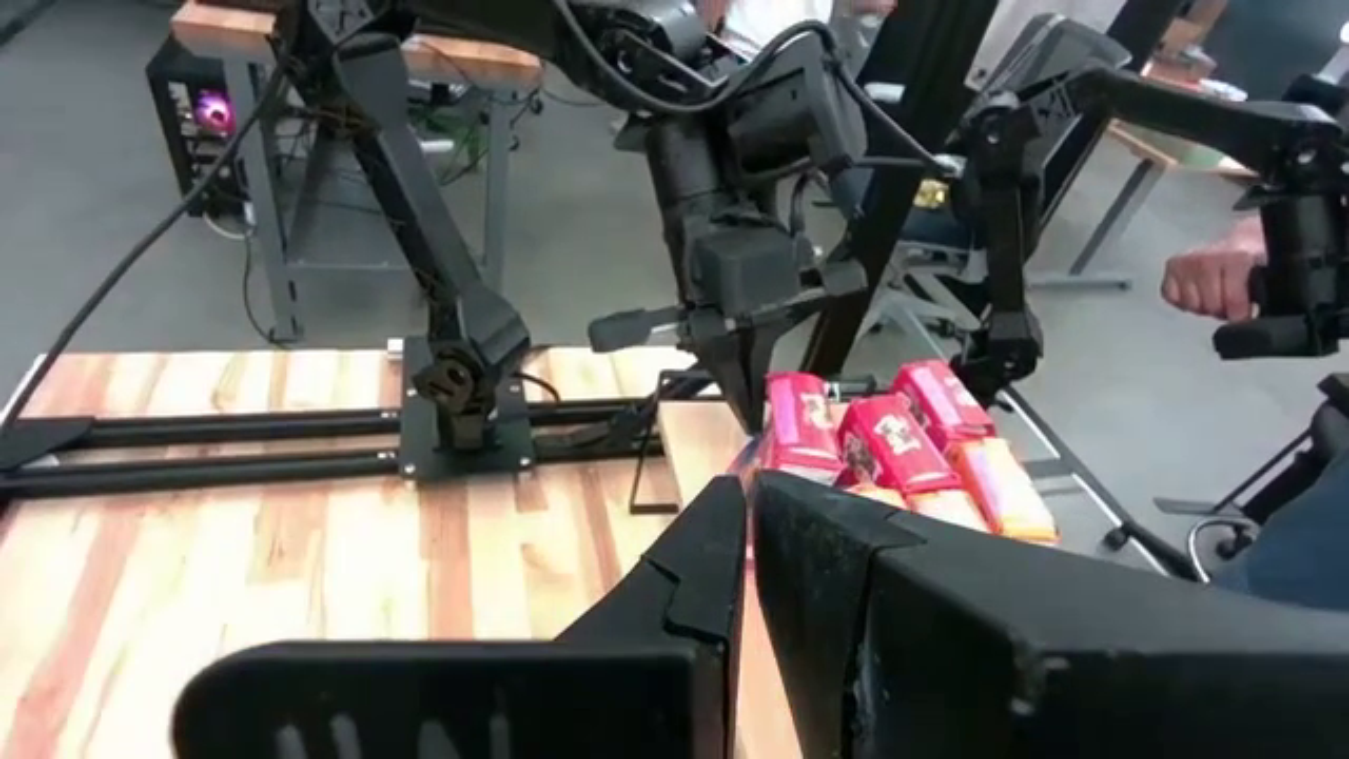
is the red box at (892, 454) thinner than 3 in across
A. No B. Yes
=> B.
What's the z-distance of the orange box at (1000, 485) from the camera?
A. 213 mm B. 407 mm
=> B.
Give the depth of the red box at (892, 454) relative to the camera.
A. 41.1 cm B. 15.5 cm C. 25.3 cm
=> A.
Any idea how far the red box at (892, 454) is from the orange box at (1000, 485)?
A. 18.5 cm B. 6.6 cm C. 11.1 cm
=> B.
